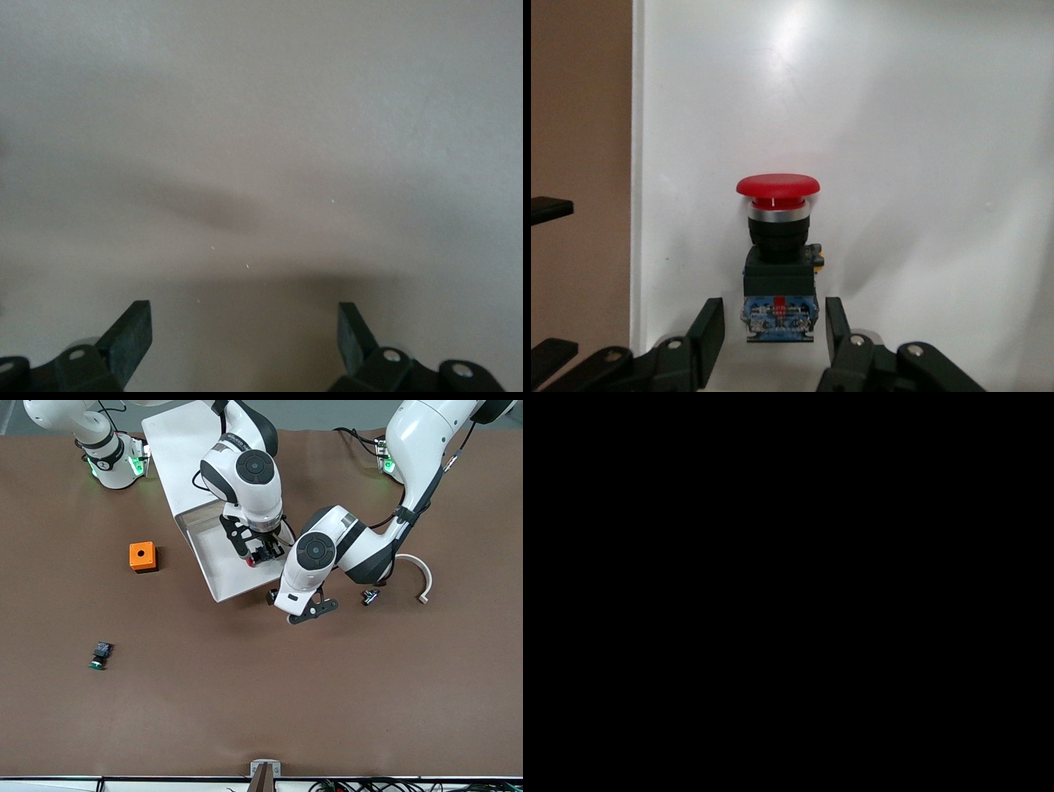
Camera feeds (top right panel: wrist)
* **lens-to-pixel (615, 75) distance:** 299 millimetres
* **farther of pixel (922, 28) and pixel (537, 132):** Pixel (537, 132)
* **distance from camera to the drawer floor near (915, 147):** 165 millimetres
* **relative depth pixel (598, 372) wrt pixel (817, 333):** -84 millimetres
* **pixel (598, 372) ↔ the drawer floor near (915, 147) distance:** 163 millimetres
